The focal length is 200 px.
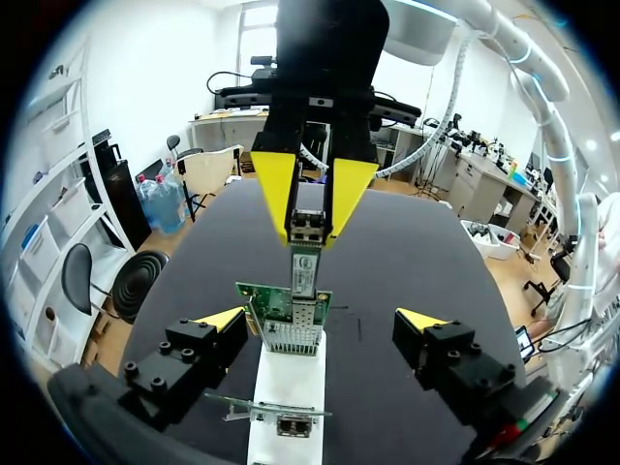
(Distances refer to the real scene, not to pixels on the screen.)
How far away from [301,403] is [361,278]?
0.217 metres

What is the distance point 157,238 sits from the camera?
1356mm

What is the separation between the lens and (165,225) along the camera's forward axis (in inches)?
53.36

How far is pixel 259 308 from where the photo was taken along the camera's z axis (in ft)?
0.475

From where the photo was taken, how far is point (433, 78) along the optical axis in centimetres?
183.3

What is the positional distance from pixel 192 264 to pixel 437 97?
3218 mm

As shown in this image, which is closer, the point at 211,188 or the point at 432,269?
the point at 432,269

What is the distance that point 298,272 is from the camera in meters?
0.114

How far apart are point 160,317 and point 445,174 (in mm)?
2611

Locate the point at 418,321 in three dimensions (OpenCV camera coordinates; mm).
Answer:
(50, 43, 89)

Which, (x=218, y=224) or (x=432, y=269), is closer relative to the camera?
(x=432, y=269)

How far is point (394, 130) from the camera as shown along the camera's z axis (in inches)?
87.45

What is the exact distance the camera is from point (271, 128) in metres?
0.118

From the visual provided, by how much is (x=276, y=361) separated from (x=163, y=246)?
1.645 meters

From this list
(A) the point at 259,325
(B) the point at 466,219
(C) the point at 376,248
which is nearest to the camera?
(A) the point at 259,325

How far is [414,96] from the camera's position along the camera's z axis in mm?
2080

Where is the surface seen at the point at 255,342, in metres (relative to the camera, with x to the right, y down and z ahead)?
(-0.084, 0.139, 0.233)

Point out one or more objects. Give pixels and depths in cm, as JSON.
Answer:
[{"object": "optical module", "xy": [306, 253], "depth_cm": 10.8}, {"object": "metal network port", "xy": [303, 311], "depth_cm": 14.1}]
